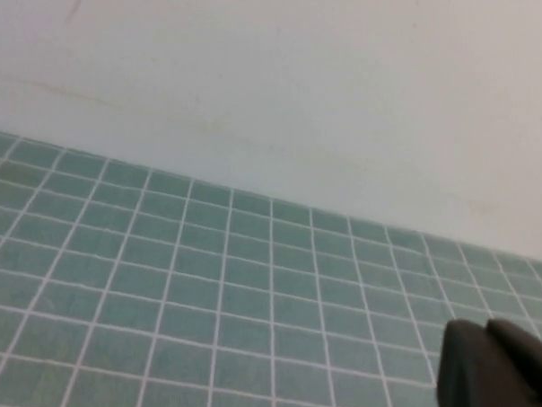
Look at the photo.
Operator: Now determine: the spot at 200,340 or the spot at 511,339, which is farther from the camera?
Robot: spot at 200,340
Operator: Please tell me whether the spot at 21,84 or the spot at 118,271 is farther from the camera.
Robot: spot at 21,84
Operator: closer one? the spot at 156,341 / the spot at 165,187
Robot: spot at 156,341
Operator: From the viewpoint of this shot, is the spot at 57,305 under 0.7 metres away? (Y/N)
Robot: Y
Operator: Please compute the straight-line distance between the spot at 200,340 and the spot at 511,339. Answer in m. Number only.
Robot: 0.375
